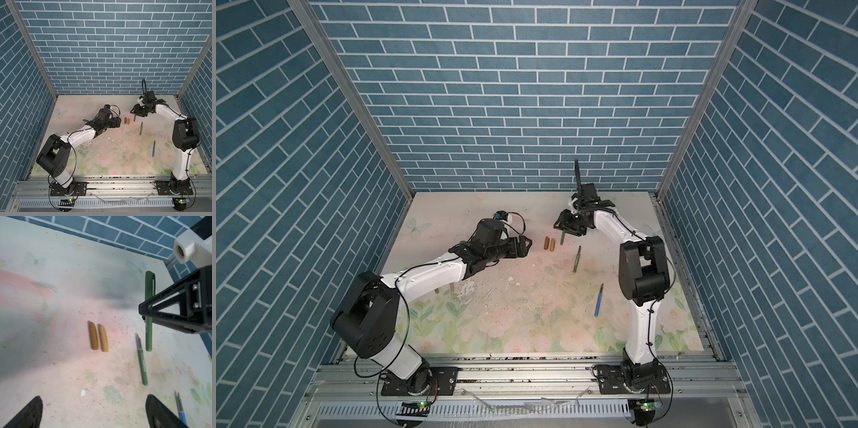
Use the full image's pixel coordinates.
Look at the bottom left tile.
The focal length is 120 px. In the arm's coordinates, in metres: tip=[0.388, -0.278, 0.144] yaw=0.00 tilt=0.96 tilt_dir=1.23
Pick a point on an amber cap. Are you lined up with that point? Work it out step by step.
Amber cap: at (94, 336)
Spot straight below the gripper: (58, 394)
Gap right in the picture ≈ 0.064 m
Gap up in the picture ≈ 0.106 m
Picture right, in the arm's axes = (cos(yaw), sin(yaw)) = (cos(0.00), sin(0.00)) = (1.000, 0.000)
Picture up, in the arm's axes = (-sin(yaw), cos(yaw)) = (0.000, 1.000)
Move = gap right × picture right + gap up × picture up = 0.064 × (1.000, 0.000) + 0.106 × (0.000, 1.000) = (0.064, 0.106) m
New position = tip + move = (0.388, -0.278) + (0.064, 0.106) = (0.452, -0.172) m
Distance to move = √(0.064² + 0.106²) = 0.124 m
Lined up (within 0.02 m)? 0.124 ≥ 0.02, so no
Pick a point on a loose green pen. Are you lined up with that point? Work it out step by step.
Loose green pen: at (142, 362)
Spot straight below the gripper: (58, 394)
Gap right in the picture ≈ 0.199 m
Gap up in the picture ≈ 0.061 m
Picture right, in the arm's axes = (cos(yaw), sin(yaw)) = (cos(0.00), sin(0.00)) = (1.000, 0.000)
Picture up, in the arm's axes = (-sin(yaw), cos(yaw)) = (0.000, 1.000)
Move = gap right × picture right + gap up × picture up = 0.199 × (1.000, 0.000) + 0.061 × (0.000, 1.000) = (0.199, 0.061) m
New position = tip + move = (0.388, -0.278) + (0.199, 0.061) = (0.587, -0.217) m
Distance to move = √(0.199² + 0.061²) = 0.208 m
Lined up (within 0.02 m)? 0.208 ≥ 0.02, so no
